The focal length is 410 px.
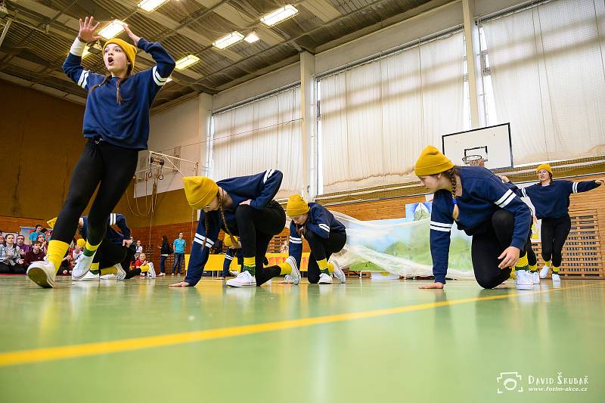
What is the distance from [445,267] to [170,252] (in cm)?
1382

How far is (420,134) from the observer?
10523 mm

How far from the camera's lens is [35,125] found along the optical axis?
15281 millimetres

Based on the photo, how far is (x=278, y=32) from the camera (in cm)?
1195

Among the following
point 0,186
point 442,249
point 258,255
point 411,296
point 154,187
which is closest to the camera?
point 411,296

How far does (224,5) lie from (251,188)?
30.5ft

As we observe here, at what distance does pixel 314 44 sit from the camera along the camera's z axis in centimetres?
1290

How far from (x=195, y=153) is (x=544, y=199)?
12.7 metres

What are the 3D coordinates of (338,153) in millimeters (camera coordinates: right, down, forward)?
(1064, -1411, 12047)

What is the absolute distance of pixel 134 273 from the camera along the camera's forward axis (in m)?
5.78

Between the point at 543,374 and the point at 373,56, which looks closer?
the point at 543,374

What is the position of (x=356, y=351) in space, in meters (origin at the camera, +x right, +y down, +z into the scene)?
(0.09, 0.24, 0.65)

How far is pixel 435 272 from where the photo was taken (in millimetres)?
2895

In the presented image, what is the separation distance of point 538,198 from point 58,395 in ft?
19.5

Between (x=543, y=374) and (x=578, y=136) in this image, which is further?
(x=578, y=136)

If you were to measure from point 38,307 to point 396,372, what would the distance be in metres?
1.28

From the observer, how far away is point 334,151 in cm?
1213

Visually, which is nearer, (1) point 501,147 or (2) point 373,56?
(1) point 501,147

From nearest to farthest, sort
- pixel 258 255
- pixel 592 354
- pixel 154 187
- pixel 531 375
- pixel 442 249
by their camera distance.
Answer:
pixel 531 375 → pixel 592 354 → pixel 442 249 → pixel 258 255 → pixel 154 187

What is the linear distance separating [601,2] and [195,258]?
33.0 feet

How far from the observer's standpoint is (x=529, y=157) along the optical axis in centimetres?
901

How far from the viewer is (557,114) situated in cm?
879

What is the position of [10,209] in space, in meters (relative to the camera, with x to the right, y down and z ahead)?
(-10.23, 0.29, 14.23)
